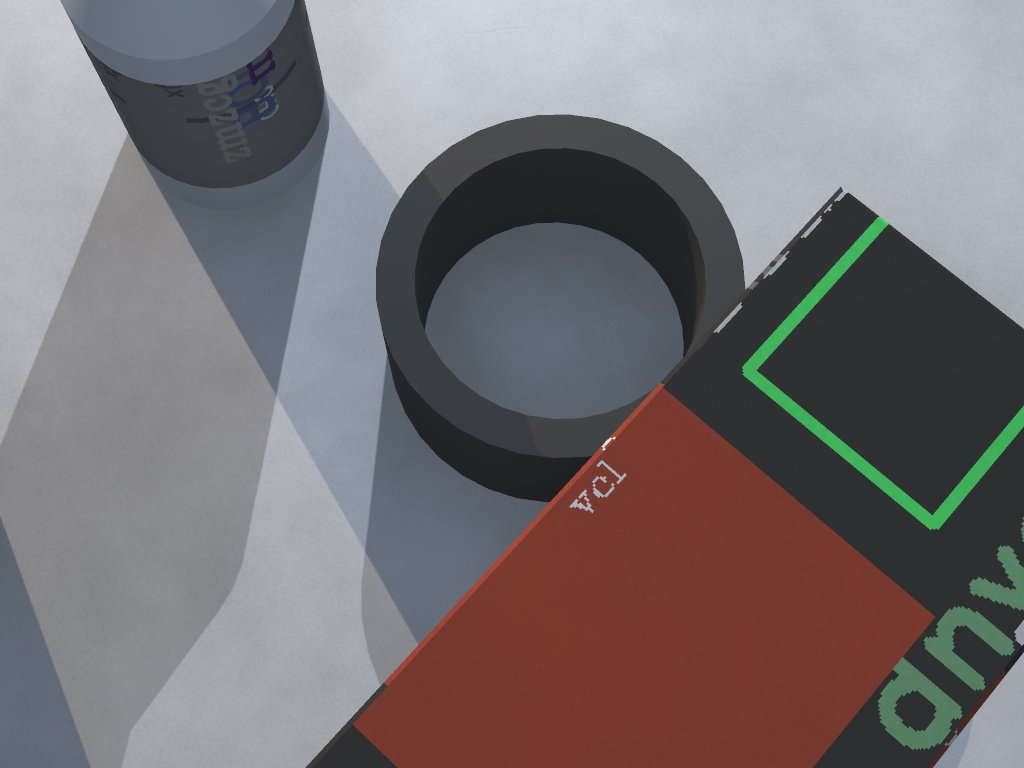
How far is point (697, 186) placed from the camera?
382mm

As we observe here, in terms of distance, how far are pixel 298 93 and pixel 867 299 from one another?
0.231 m

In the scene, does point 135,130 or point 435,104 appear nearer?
point 135,130

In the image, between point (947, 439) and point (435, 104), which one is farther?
point (435, 104)

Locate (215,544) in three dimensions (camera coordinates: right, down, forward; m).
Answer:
(-0.083, 0.045, 0.400)

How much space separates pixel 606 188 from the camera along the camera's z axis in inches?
15.85

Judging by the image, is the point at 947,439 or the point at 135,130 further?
the point at 135,130

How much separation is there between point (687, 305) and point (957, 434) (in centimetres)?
21.1

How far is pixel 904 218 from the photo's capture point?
1.418ft

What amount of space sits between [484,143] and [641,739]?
0.754ft

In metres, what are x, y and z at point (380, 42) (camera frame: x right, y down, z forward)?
(-0.041, -0.107, 0.449)

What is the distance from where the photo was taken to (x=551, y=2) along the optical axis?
0.454m

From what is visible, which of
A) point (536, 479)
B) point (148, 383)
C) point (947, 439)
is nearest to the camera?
point (947, 439)

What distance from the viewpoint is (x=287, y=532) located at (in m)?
0.401

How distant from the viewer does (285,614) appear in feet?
1.292

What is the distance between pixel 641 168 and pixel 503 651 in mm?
219

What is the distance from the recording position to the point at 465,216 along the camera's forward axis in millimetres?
403

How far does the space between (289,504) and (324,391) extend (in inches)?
1.36

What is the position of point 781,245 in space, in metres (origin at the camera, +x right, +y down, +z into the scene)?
(0.081, -0.041, 0.429)

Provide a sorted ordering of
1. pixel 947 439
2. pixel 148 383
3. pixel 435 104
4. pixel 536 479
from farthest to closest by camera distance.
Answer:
pixel 435 104 → pixel 148 383 → pixel 536 479 → pixel 947 439

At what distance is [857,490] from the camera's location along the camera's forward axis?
196 mm

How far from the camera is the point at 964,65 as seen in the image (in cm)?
44.9

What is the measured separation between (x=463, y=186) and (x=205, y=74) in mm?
73
